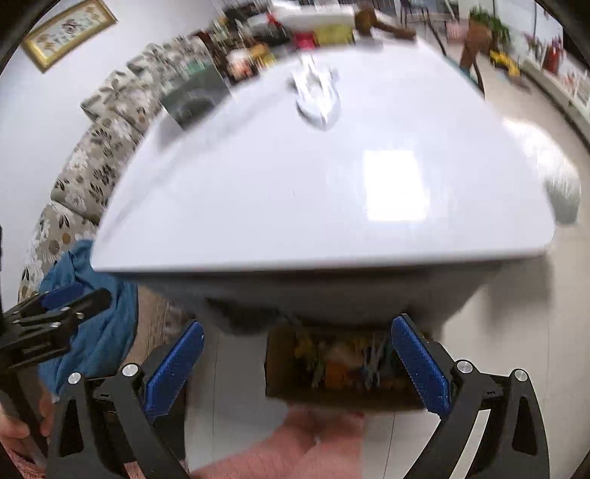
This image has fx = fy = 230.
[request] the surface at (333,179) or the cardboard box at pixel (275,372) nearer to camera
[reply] The surface at (333,179)
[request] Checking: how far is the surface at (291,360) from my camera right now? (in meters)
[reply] 0.62 meters
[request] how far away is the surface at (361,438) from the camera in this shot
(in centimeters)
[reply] 52 centimeters
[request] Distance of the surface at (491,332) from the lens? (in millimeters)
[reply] 629 millimeters
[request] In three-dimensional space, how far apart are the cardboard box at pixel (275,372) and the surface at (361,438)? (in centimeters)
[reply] 41 centimeters
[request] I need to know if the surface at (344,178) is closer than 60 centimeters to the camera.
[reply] Yes
